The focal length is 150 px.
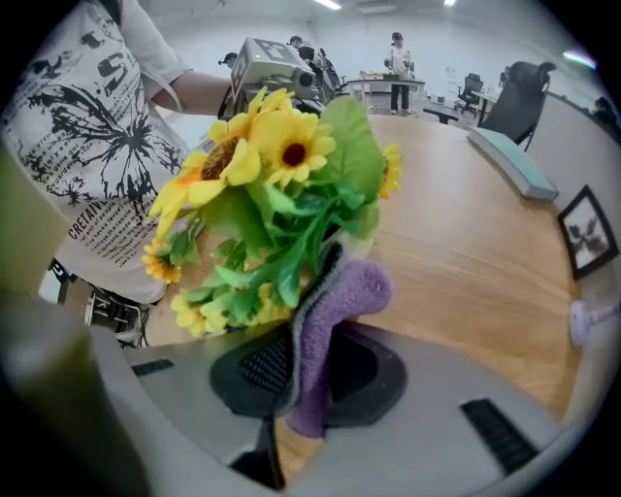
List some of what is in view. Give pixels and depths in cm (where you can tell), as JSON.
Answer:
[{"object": "leaves", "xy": [285, 204]}, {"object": "purple cloth", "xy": [334, 319], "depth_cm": 8.0}]

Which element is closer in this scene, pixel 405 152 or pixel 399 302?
pixel 399 302

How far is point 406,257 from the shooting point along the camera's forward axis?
0.149m

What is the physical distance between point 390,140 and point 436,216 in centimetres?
24.2

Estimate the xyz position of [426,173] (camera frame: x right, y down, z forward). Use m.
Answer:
(0.203, -0.127, 0.202)

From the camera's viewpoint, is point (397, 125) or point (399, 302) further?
point (397, 125)

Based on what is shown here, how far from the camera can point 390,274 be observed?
147 millimetres

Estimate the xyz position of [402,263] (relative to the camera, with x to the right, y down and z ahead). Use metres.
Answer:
(0.103, 0.020, 0.148)

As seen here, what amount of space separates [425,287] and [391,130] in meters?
0.406

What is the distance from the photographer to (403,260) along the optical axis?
0.149 m

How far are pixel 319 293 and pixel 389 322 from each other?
0.098 meters

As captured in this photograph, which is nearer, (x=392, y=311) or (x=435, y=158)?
(x=392, y=311)

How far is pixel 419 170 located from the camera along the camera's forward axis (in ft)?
0.686

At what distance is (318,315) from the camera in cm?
7.8

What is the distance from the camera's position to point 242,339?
0.066 metres

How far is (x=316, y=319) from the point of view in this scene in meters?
0.078

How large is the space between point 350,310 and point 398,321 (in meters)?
0.082

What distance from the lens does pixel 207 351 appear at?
4.9 cm
